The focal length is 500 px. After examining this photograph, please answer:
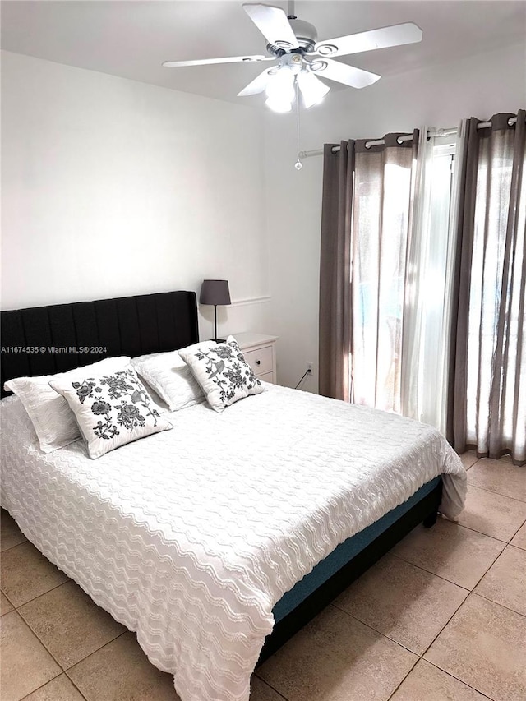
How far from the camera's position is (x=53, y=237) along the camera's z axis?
3.10 meters

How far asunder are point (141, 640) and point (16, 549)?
3.94 ft

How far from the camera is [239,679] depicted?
1.51 m

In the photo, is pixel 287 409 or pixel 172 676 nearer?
pixel 172 676

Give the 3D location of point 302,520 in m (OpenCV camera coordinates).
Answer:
(0.14, 0.62, 1.82)

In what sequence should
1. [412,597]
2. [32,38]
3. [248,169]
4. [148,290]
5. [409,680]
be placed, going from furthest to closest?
[248,169] → [148,290] → [32,38] → [412,597] → [409,680]

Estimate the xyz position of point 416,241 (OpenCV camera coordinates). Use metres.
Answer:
(1.10, -0.78, 3.56)

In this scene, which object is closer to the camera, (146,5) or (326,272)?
(146,5)

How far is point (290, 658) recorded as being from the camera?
75.1 inches

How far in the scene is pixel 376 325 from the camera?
388 centimetres

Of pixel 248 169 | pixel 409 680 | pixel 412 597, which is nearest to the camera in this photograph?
pixel 409 680

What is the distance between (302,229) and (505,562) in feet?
9.71

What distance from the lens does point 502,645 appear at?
1932mm

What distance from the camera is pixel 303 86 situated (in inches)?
93.7

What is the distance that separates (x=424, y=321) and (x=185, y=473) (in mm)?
2290

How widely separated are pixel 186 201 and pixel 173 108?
66 centimetres

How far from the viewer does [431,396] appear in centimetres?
375

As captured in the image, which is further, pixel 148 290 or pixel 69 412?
pixel 148 290

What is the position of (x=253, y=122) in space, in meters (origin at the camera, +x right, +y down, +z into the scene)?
(-0.08, -1.97, 4.29)

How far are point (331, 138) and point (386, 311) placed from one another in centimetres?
148

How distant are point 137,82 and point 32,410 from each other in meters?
2.33

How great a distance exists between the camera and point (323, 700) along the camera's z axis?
5.65 ft

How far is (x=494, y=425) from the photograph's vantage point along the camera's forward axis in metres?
3.39
